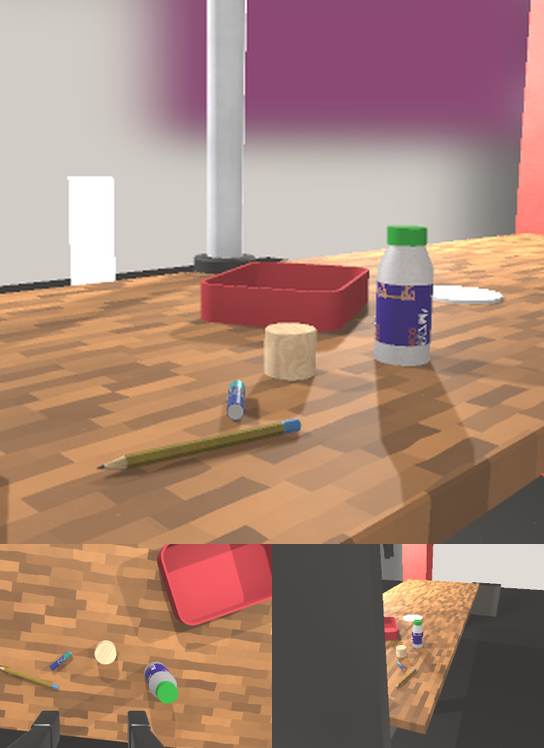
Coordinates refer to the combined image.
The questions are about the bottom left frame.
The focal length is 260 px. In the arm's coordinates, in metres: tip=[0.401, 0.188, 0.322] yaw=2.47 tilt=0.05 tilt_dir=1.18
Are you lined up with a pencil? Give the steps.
Pencil: at (29, 677)
Spot straight below the gripper: (105, 633)
Error right in the picture ≈ -0.136 m
Error up in the picture ≈ -0.079 m
Picture right, in the arm's axes = (cos(yaw), sin(yaw)) = (cos(2.47), sin(2.47)) = (-0.783, 0.622)
Picture up, in the arm's axes = (-sin(yaw), cos(yaw)) = (-0.622, -0.783)
Move = error right × picture right + error up × picture up = -0.136 × (-0.783, 0.622) + (-0.079) × (-0.622, -0.783) = (0.156, -0.023) m
Goal = tip + move = (0.401, 0.188) + (0.156, -0.023) = (0.557, 0.165) m
Distance to move = √(0.156² + (-0.023)²) = 0.158 m
Lined up (within 0.02 m)? 0.158 ≥ 0.02, so no
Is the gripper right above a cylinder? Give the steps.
Cylinder: at (105, 652)
Spot straight below the gripper: (105, 633)
Error right in the picture ≈ 0.000 m
Error up in the picture ≈ -0.028 m
Picture right, in the arm's axes = (cos(yaw), sin(yaw)) = (cos(2.47), sin(2.47)) = (-0.783, 0.622)
Picture up, in the arm's axes = (-sin(yaw), cos(yaw)) = (-0.622, -0.783)
Move = error right × picture right + error up × picture up = 0.000 × (-0.783, 0.622) + (-0.028) × (-0.622, -0.783) = (0.017, 0.022) m
Goal = tip + move = (0.401, 0.188) + (0.017, 0.022) = (0.418, 0.210) m
Distance to move = √(0.017² + 0.022²) = 0.028 m
Lined up (within 0.02 m)? 0.028 ≥ 0.02, so no
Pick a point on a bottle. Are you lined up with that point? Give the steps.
Bottle: at (161, 682)
Spot straight below the gripper: (105, 633)
Error right in the picture ≈ 0.081 m
Error up in the picture ≈ -0.061 m
Picture right, in the arm's axes = (cos(yaw), sin(yaw)) = (cos(2.47), sin(2.47)) = (-0.783, 0.622)
Picture up, in the arm's axes = (-sin(yaw), cos(yaw)) = (-0.622, -0.783)
Move = error right × picture right + error up × picture up = 0.081 × (-0.783, 0.622) + (-0.061) × (-0.622, -0.783) = (-0.025, 0.098) m
Goal = tip + move = (0.401, 0.188) + (-0.025, 0.098) = (0.376, 0.286) m
Distance to move = √((-0.025)² + 0.098²) = 0.101 m
Lined up (within 0.02 m)? 0.101 ≥ 0.02, so no
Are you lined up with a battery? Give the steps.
Battery: at (60, 660)
Spot straight below the gripper: (105, 633)
Error right in the picture ≈ -0.080 m
Error up in the picture ≈ -0.046 m
Picture right, in the arm's axes = (cos(yaw), sin(yaw)) = (cos(2.47), sin(2.47)) = (-0.783, 0.622)
Picture up, in the arm's axes = (-sin(yaw), cos(yaw)) = (-0.622, -0.783)
Move = error right × picture right + error up × picture up = -0.080 × (-0.783, 0.622) + (-0.046) × (-0.622, -0.783) = (0.091, -0.014) m
Goal = tip + move = (0.401, 0.188) + (0.091, -0.014) = (0.492, 0.174) m
Distance to move = √(0.091² + (-0.014)²) = 0.092 m
Lined up (within 0.02 m)? 0.092 ≥ 0.02, so no
